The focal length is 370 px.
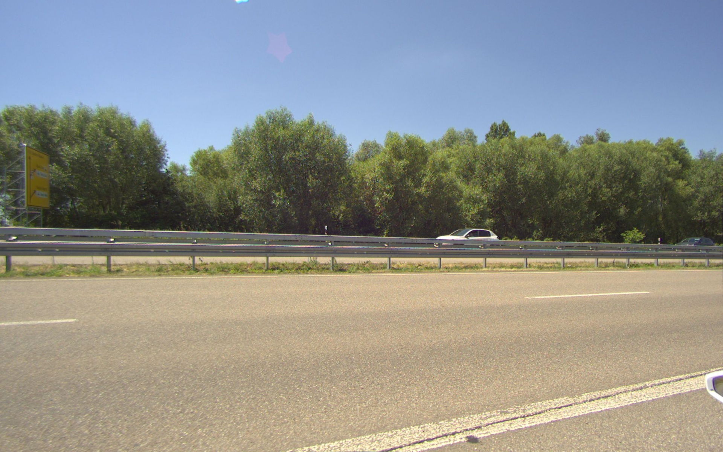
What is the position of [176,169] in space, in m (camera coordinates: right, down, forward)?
(-15.55, -4.72, 30.72)

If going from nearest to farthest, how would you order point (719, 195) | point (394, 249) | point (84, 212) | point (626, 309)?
point (626, 309), point (394, 249), point (84, 212), point (719, 195)

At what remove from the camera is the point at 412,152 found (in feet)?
102

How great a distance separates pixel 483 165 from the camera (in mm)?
40881

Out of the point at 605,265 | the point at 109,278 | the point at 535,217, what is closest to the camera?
the point at 109,278

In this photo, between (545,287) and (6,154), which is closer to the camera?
(545,287)

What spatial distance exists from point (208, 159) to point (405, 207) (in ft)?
59.3

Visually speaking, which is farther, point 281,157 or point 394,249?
point 281,157

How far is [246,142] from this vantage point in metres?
29.4

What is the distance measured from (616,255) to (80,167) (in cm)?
3290

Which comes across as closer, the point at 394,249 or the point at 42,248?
the point at 42,248

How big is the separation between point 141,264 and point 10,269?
262cm

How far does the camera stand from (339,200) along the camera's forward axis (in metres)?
30.9

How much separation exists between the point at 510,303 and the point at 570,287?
10.0 feet

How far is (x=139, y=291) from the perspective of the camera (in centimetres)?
671

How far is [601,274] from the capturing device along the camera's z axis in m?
12.0

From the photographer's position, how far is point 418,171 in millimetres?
30256

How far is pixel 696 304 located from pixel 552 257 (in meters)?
11.0

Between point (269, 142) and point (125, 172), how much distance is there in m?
10.4

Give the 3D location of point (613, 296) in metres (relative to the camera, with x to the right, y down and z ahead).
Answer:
(5.49, 1.42, 8.15)

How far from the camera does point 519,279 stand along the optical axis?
1009 centimetres

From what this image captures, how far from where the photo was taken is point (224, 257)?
449 inches

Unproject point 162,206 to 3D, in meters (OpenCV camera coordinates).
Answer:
(-15.08, -1.55, 27.66)
